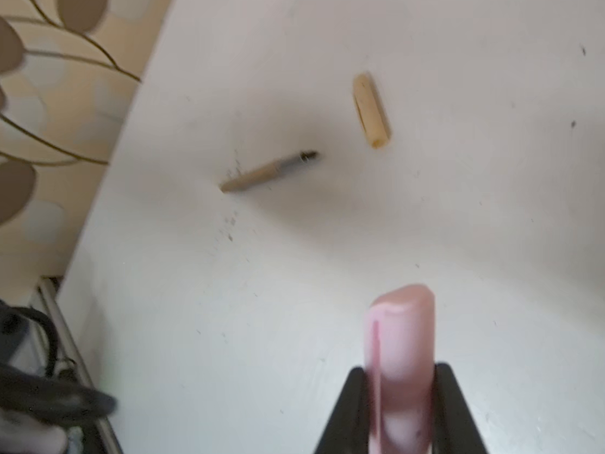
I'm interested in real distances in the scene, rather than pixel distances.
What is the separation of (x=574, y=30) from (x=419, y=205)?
0.13 metres

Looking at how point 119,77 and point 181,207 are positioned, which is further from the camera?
point 119,77

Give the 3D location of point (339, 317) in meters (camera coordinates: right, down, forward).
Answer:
(0.027, 0.056, 0.256)

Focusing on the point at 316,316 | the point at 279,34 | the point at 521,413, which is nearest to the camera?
the point at 521,413

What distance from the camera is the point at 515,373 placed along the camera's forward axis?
6.62 inches

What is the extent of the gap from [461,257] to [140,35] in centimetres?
65.1

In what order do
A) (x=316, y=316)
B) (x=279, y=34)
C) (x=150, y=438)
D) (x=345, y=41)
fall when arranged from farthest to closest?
(x=150, y=438), (x=279, y=34), (x=345, y=41), (x=316, y=316)

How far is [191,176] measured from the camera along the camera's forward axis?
0.44 metres

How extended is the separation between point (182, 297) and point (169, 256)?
5.3 centimetres

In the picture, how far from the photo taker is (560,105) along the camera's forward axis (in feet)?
0.53

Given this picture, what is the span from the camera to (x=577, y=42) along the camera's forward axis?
0.519 feet

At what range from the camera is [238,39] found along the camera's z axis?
0.42 meters

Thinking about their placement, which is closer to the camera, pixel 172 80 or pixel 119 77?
pixel 172 80

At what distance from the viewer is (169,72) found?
0.54m

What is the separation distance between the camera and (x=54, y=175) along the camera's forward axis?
666mm

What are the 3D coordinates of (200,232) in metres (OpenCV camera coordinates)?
(-0.094, 0.002, 0.403)

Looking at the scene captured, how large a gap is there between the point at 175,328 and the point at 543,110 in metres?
0.37

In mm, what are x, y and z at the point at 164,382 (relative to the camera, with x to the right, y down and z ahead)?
(-117, 129, 399)

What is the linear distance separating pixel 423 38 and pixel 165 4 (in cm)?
56.4

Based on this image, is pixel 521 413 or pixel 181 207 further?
pixel 181 207

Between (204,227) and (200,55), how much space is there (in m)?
0.22

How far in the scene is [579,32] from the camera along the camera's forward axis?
0.517 ft

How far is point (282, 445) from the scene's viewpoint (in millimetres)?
277
